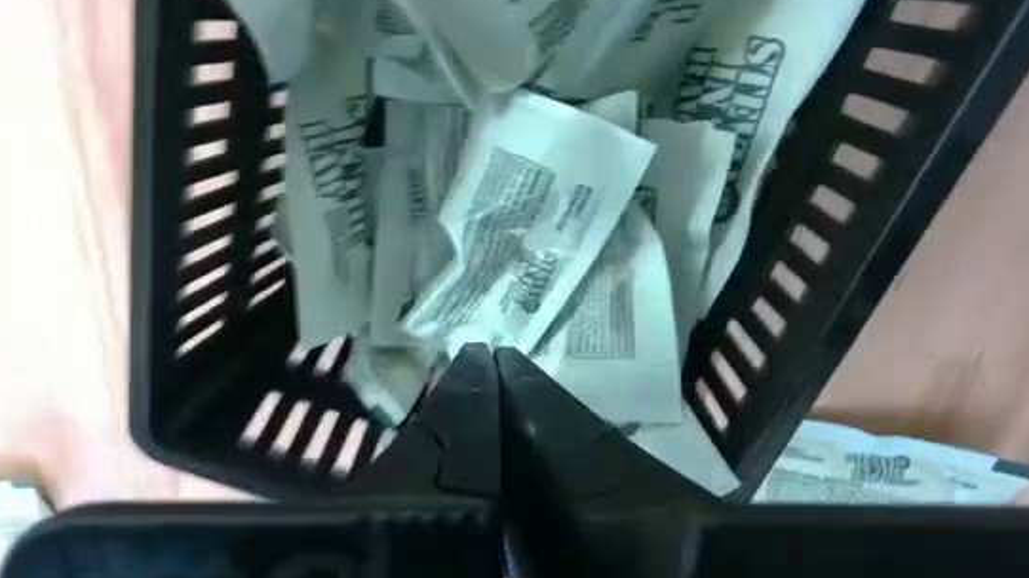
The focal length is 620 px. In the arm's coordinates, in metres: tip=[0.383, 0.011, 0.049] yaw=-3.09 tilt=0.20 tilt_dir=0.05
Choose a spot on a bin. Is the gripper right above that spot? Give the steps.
Bin: pixel (858, 170)
Spot straight below the gripper: (507, 343)
Error right in the picture ≈ 0.056 m
Error up in the picture ≈ 0.037 m
Picture right, in the arm's axes = (cos(yaw), sin(yaw)) = (cos(-3.09), sin(-3.09)) = (-0.999, -0.052)
Picture up, in the arm's axes = (-sin(yaw), cos(yaw)) = (0.052, -0.999)
Move = error right · picture right + error up · picture up = 0.056 · (-0.999, -0.052) + 0.037 · (0.052, -0.999) = (-0.054, -0.040) m
Goal = tip + move = (0.383, 0.011) + (-0.054, -0.040) = (0.329, -0.029) m
Length of the move = √((-0.054)² + (-0.040)²) = 0.067 m
Lined up (within 0.02 m)? 0.067 ≥ 0.02, so no
